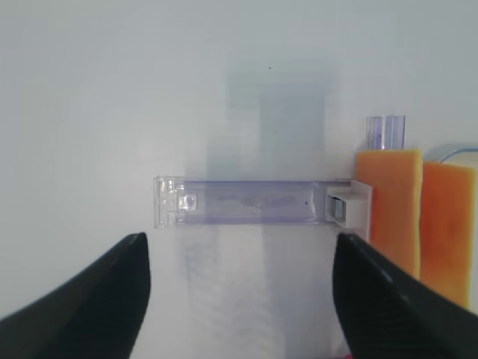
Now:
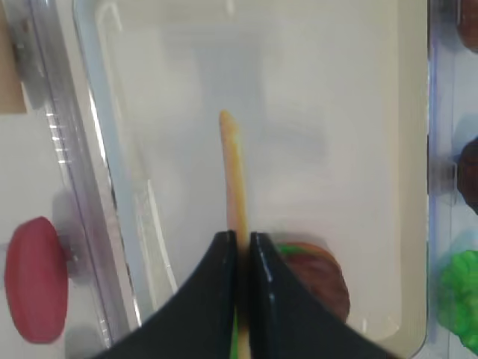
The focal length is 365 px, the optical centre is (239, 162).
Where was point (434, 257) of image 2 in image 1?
out of view
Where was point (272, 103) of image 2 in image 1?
out of view
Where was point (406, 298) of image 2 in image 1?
out of view
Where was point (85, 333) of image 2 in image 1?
out of view
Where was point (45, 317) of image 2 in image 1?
out of view
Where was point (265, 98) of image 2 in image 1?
out of view
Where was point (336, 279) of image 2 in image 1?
out of view
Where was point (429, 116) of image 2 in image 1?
out of view
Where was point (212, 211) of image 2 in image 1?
out of view
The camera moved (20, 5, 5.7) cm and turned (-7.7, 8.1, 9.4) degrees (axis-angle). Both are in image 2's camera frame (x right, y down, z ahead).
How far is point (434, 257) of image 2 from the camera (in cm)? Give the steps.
Same point in image 1: out of view, so can't triangulate
Estimated depth: about 34.7 cm
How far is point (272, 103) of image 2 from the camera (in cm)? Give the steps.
Same point in image 1: out of view, so can't triangulate
Estimated depth: about 28.9 cm
